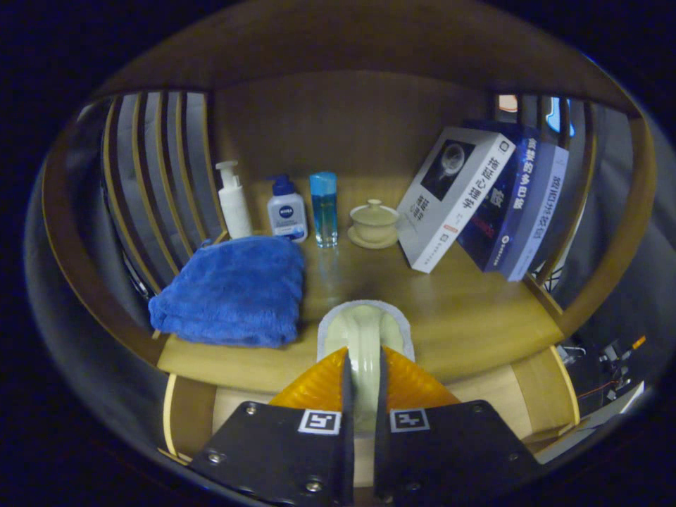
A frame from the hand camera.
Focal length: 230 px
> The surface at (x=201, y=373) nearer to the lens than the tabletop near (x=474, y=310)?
yes
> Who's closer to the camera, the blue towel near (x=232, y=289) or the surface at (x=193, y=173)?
the blue towel near (x=232, y=289)
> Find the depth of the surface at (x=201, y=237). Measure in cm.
35.1 cm
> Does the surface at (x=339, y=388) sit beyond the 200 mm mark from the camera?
no
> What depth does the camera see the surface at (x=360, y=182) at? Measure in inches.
16.1 in
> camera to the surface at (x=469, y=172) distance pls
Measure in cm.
23.8 cm
